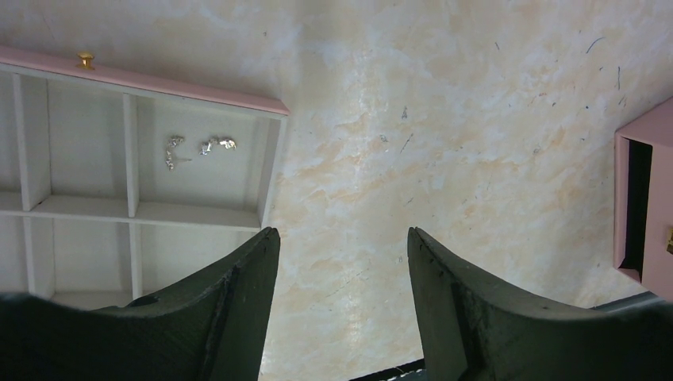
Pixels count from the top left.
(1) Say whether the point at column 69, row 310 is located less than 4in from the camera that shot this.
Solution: yes
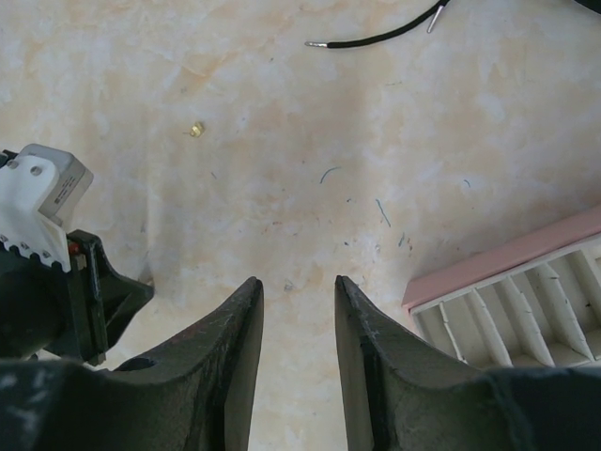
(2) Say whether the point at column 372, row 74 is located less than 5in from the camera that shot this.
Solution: no
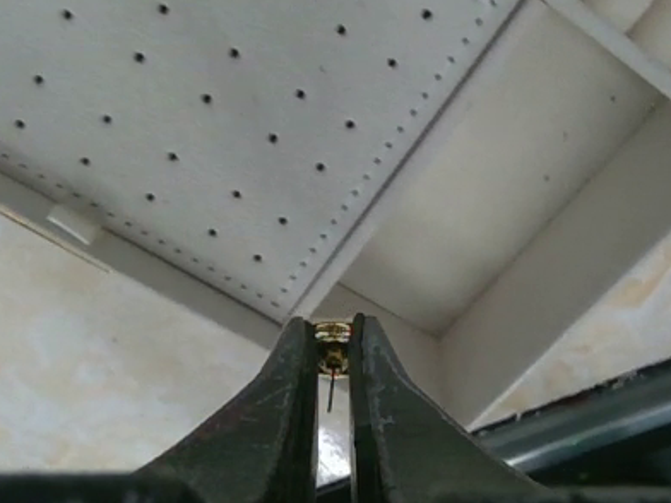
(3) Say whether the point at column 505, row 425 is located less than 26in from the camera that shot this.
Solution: yes
